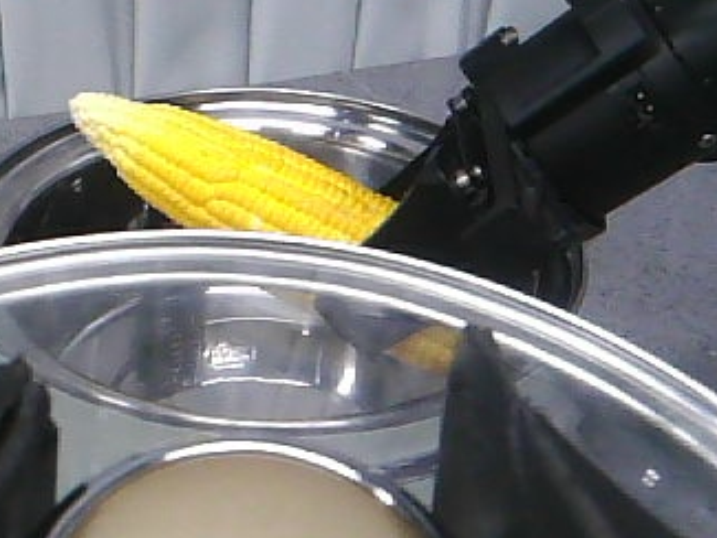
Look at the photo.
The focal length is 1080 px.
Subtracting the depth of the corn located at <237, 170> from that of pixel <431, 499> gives -25.2 centimeters.
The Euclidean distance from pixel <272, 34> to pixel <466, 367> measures 73.1 centimeters.
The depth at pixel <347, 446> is 19.9 centimeters.
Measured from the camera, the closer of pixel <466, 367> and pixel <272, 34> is pixel <466, 367>.
